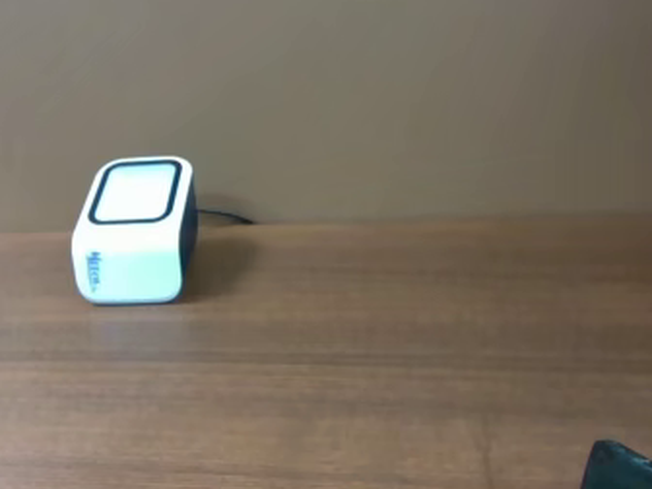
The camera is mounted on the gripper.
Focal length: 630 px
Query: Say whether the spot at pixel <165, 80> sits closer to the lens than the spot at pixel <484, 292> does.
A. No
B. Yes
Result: A. No
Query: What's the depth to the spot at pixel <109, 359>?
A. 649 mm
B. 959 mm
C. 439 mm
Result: C. 439 mm
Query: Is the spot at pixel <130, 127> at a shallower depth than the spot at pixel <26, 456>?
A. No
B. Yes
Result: A. No
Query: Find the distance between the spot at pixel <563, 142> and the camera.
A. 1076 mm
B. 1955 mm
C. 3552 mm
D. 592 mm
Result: D. 592 mm
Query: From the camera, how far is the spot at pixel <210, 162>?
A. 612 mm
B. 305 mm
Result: A. 612 mm
